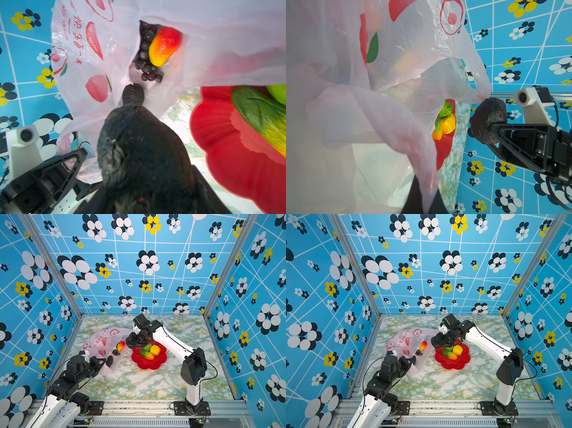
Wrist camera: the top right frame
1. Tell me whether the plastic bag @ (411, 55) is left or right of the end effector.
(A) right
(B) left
B
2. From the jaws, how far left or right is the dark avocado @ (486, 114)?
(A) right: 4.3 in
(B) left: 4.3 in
A
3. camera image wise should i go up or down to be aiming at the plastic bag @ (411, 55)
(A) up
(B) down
A
